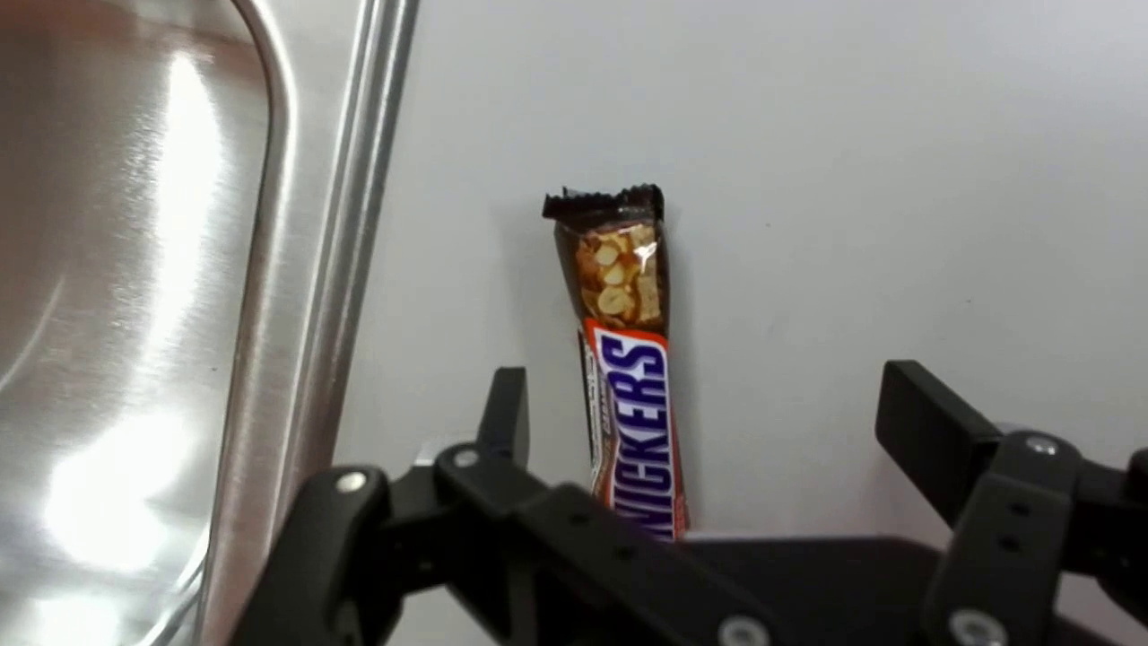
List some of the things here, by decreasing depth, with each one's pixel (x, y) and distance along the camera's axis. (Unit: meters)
- stainless steel sink: [190, 190]; 0.203 m
- snickers candy bar: [611, 248]; 0.178 m

